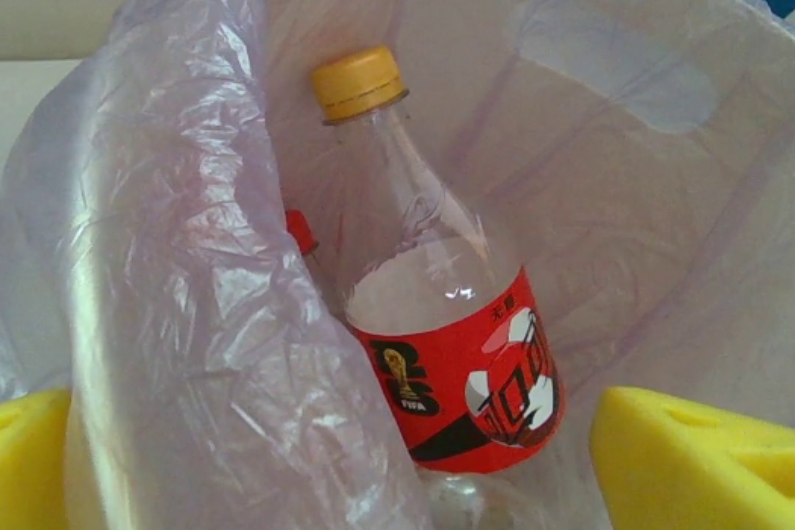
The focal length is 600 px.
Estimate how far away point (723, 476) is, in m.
0.064
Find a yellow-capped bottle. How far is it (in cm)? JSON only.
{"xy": [432, 283], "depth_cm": 20.7}
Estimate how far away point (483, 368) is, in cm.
20.5
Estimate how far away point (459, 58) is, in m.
0.230
